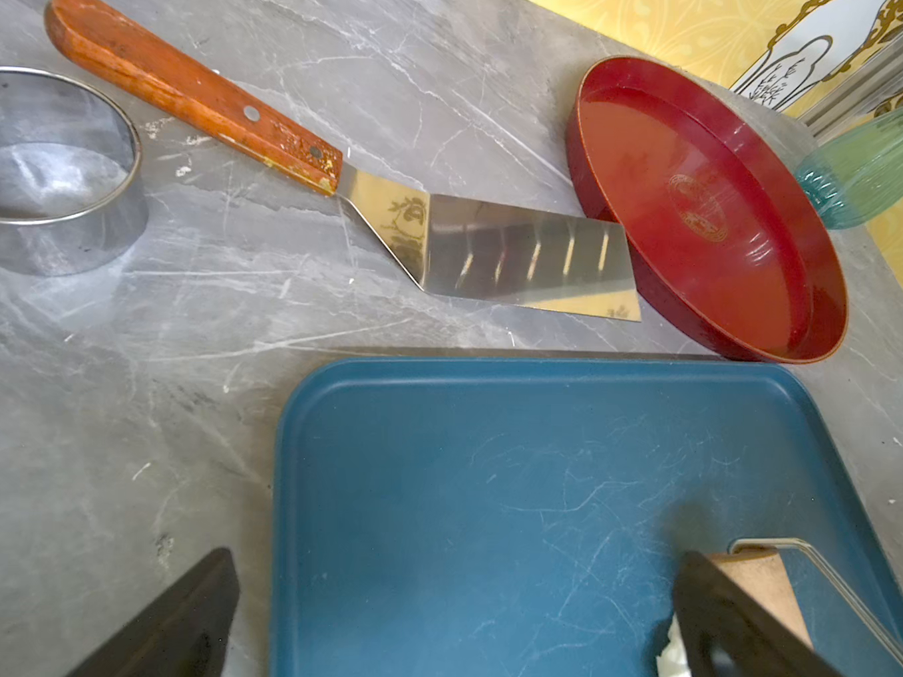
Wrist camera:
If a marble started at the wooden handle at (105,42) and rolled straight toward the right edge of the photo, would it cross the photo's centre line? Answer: Yes.
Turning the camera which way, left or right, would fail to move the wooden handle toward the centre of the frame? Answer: Right.
